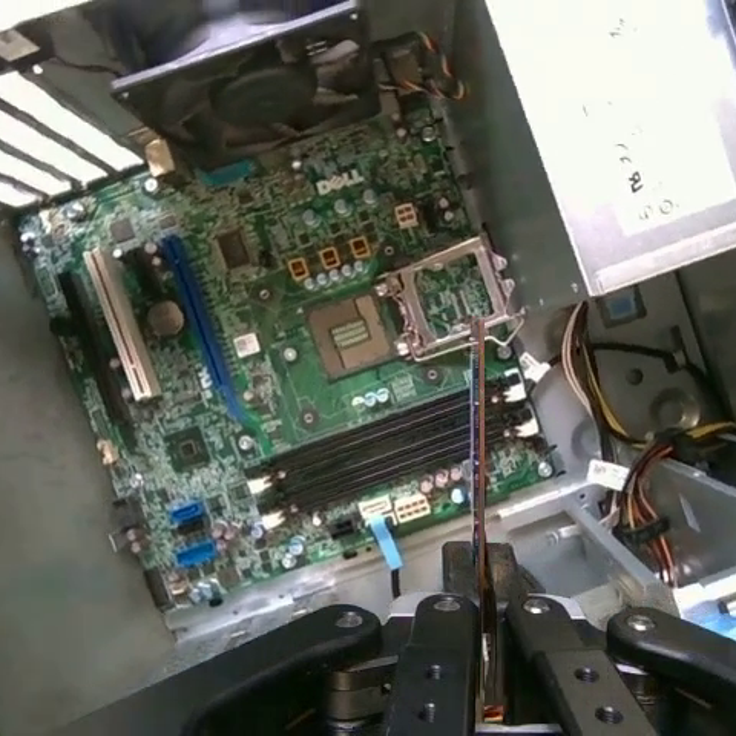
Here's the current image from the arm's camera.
- The green motherboard is how far from the camera (cm)? Number only.
= 34.4
- The square processor socket located at (348, 328) is how far from the camera (cm)? Number only.
= 34.5
- How wide is the square processor socket located at (348, 328) where the fingers would close on it (cm)? Number only.
= 4.1
- The green motherboard located at (246, 269) is how far from the square processor socket located at (348, 328) (cm)? Number only.
= 6.8
